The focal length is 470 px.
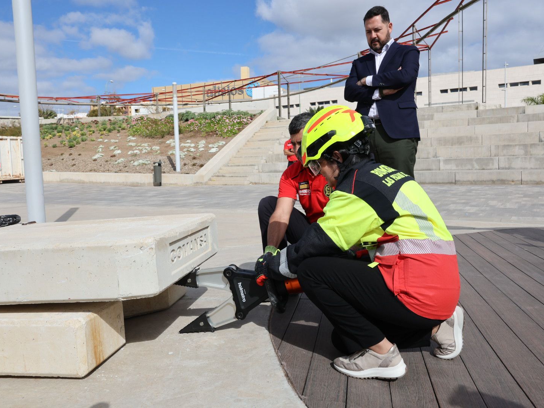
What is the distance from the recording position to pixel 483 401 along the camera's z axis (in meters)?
1.91

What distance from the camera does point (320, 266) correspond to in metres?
2.15

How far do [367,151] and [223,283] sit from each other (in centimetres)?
111

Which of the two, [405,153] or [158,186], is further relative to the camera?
[158,186]

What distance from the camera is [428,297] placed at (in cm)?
202

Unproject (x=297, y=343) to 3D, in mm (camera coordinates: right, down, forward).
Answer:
(142, 777, 2604)

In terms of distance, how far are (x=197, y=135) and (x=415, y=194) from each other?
718 inches

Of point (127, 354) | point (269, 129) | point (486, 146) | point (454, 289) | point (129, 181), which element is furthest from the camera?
point (269, 129)

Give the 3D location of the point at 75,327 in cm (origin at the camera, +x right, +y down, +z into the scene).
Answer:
(-91, 57, 217)

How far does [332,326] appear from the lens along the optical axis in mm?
2867

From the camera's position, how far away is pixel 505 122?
13.8 metres

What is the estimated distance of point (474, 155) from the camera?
12.4 meters

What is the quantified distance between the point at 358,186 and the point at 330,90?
4833 centimetres

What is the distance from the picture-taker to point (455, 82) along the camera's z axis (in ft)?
142

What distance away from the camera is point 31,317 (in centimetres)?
225

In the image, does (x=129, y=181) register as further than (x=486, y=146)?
Yes

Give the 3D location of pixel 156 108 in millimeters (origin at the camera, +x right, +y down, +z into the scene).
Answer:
(-6477, -5339, 26331)

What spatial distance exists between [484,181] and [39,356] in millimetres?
10916

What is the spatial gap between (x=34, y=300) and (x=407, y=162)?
253 centimetres

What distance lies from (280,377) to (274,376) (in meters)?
0.03

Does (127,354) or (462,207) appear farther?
(462,207)

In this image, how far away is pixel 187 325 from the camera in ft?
9.34

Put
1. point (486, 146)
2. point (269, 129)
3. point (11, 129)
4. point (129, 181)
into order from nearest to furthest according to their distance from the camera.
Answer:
point (486, 146) < point (129, 181) < point (269, 129) < point (11, 129)
